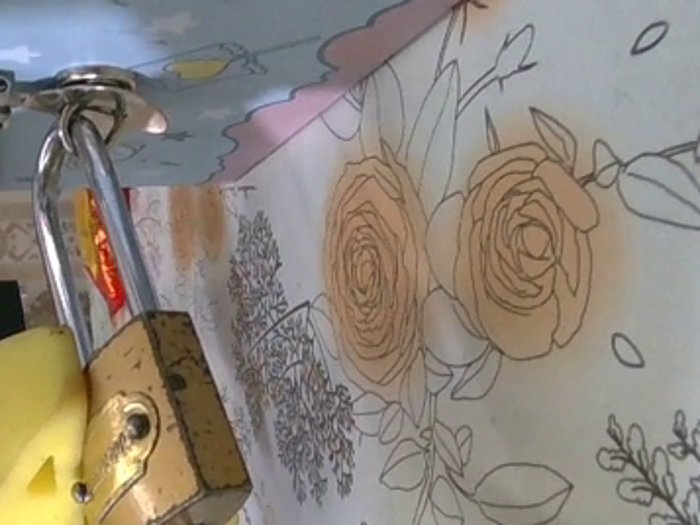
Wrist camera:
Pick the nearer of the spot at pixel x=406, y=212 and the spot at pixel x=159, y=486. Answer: The spot at pixel x=159, y=486
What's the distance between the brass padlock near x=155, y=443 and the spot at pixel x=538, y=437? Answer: 4.6 cm
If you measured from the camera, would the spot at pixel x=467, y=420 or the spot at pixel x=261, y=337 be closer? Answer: The spot at pixel x=467, y=420
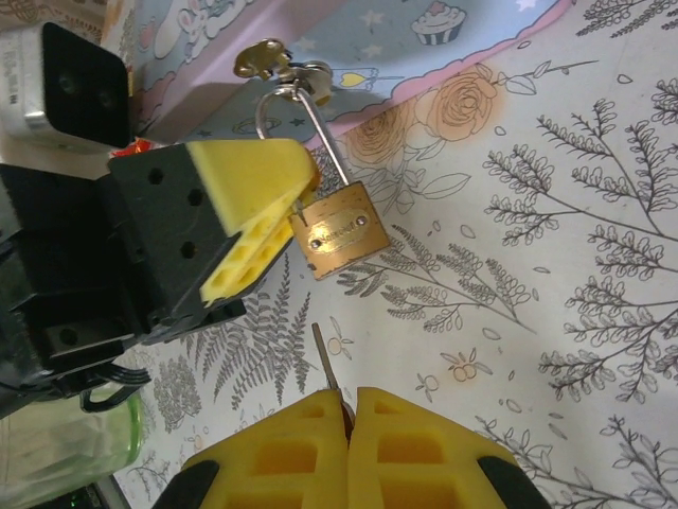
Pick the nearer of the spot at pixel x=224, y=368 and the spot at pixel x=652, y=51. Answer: The spot at pixel x=652, y=51
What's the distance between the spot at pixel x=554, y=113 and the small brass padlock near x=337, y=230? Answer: 8.0 cm
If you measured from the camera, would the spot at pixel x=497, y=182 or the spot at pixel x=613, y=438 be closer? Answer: The spot at pixel x=613, y=438
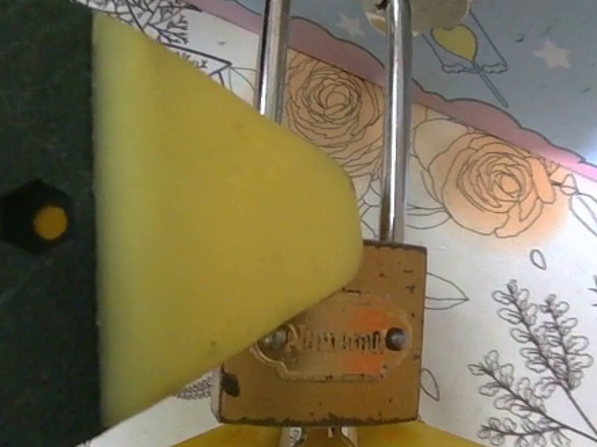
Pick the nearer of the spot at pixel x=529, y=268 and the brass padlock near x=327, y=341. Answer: The brass padlock near x=327, y=341
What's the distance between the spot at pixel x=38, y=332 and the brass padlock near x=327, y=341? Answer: 3.8 cm
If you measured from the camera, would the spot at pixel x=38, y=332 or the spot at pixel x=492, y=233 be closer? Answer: The spot at pixel x=38, y=332
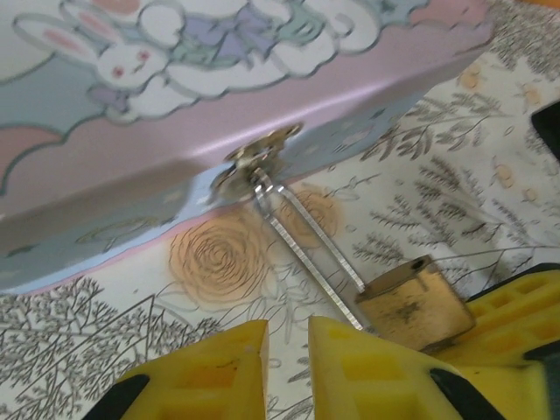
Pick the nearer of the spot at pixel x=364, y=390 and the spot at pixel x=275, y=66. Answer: The spot at pixel x=364, y=390
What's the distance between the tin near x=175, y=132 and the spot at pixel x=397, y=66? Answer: 6.0 cm
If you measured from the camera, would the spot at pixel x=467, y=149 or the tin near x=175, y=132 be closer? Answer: The tin near x=175, y=132
